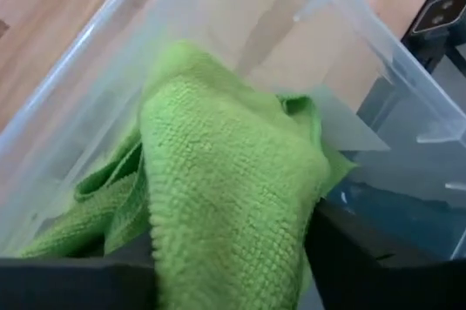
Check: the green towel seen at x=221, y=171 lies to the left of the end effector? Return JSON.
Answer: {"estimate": true}
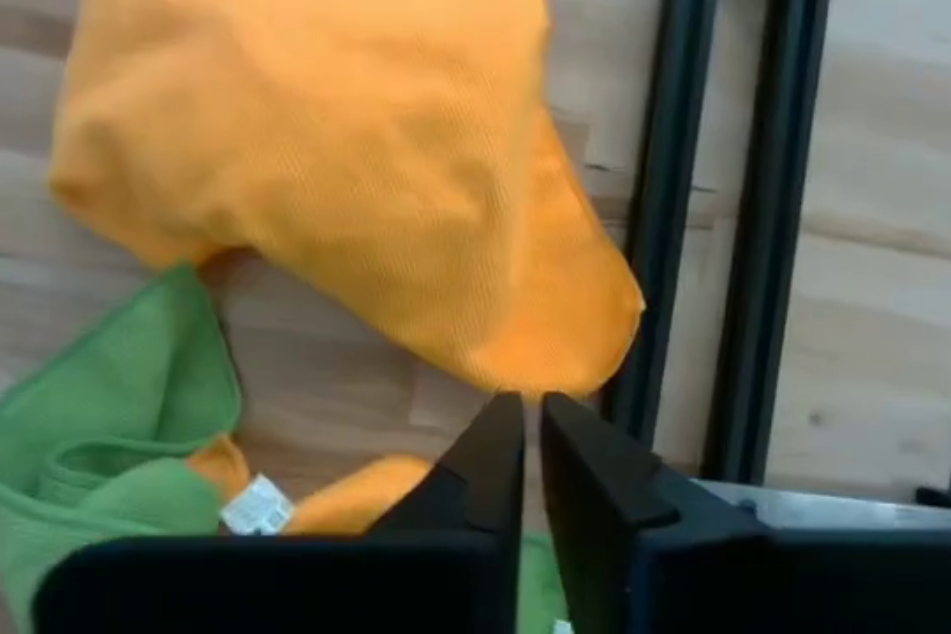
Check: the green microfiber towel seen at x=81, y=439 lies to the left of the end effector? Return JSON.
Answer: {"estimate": true}
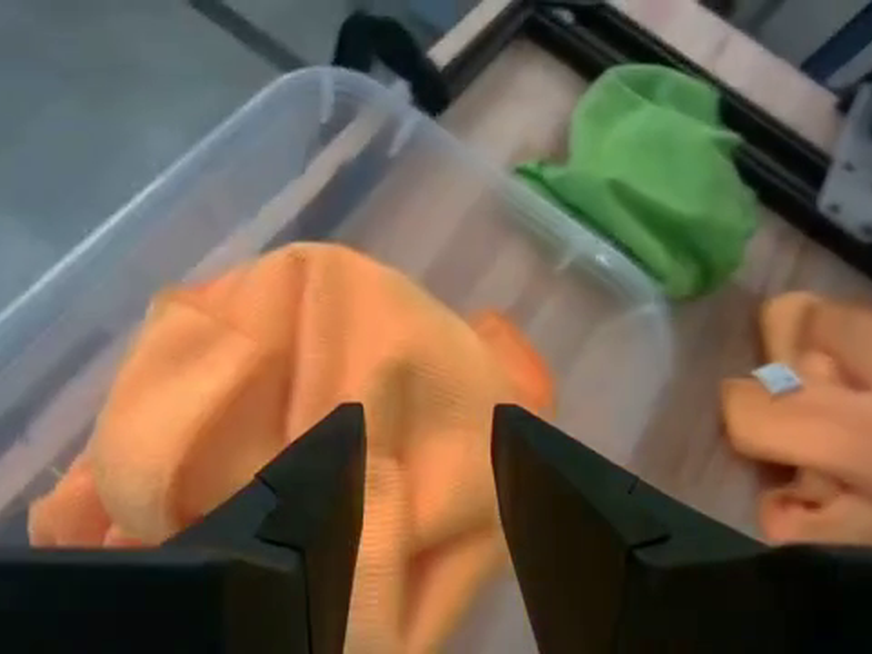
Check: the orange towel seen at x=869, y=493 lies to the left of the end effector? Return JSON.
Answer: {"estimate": false}
